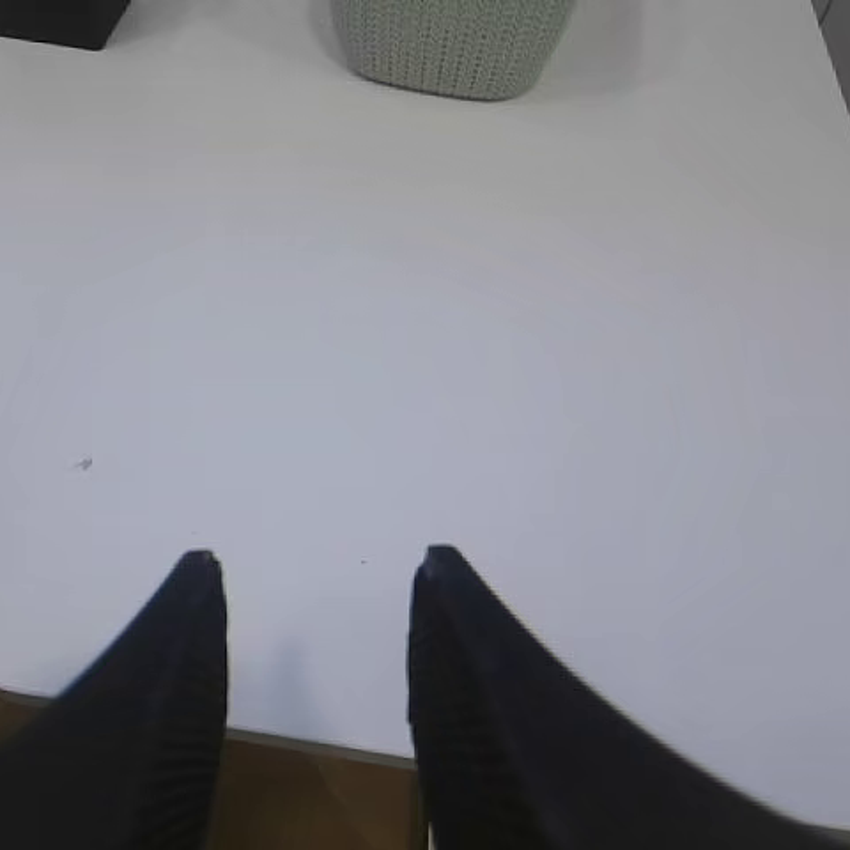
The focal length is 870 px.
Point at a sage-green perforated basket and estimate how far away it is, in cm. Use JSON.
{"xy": [457, 48], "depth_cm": 50.1}
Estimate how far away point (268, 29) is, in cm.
56.7
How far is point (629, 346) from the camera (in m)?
0.423
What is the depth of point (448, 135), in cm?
51.2
